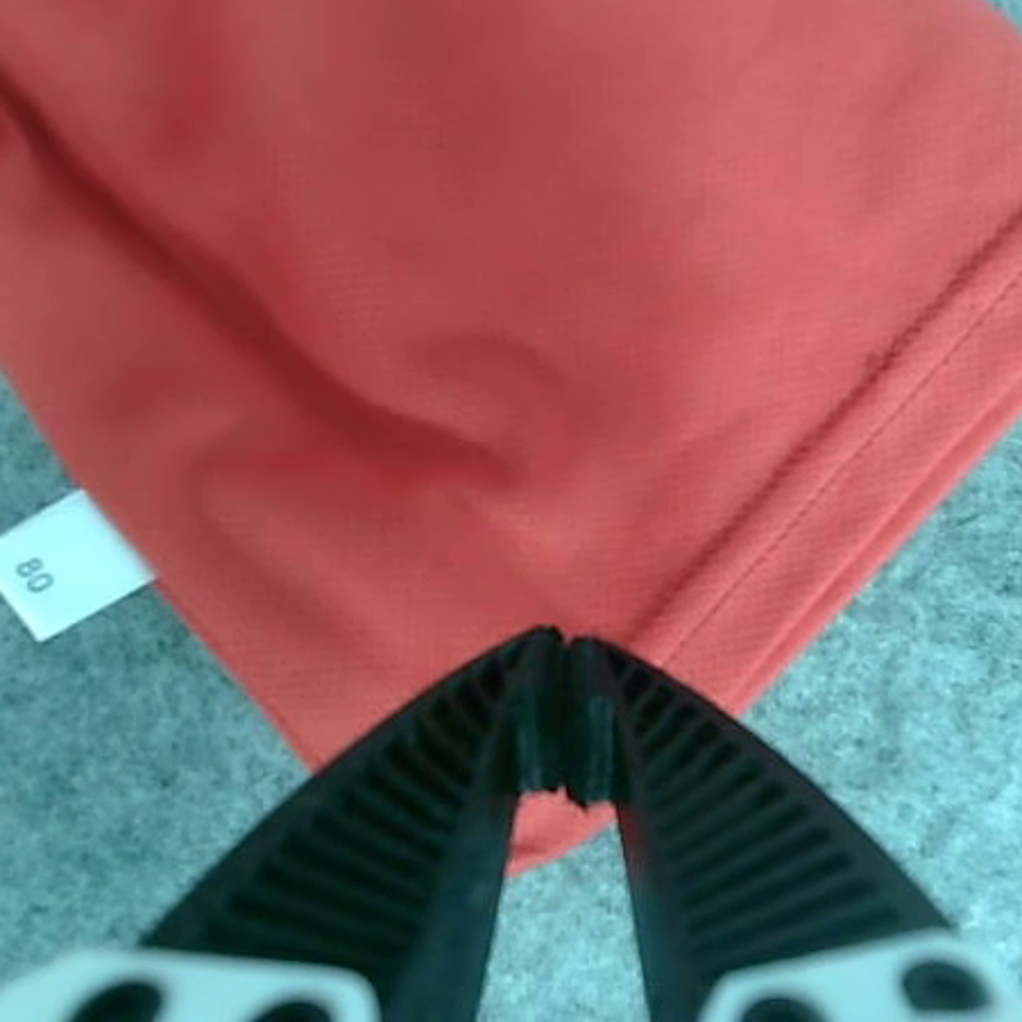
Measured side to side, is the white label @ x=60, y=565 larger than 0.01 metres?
Yes.
